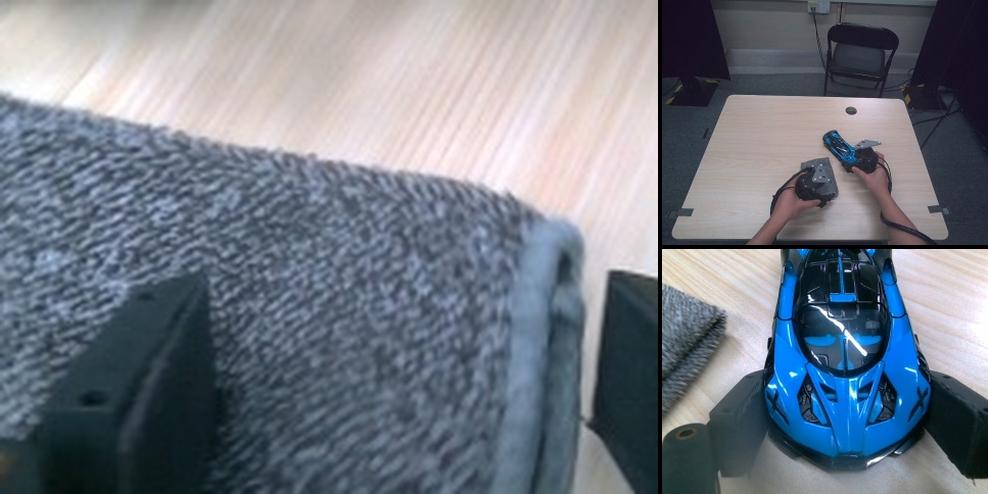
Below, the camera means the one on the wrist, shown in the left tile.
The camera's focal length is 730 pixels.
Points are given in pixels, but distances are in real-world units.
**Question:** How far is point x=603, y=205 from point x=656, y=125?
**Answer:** 2.3 centimetres

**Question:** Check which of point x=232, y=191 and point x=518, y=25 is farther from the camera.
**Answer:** Point x=518, y=25

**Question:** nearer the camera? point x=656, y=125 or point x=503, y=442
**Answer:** Point x=503, y=442

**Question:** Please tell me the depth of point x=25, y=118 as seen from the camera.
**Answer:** 13.8 centimetres

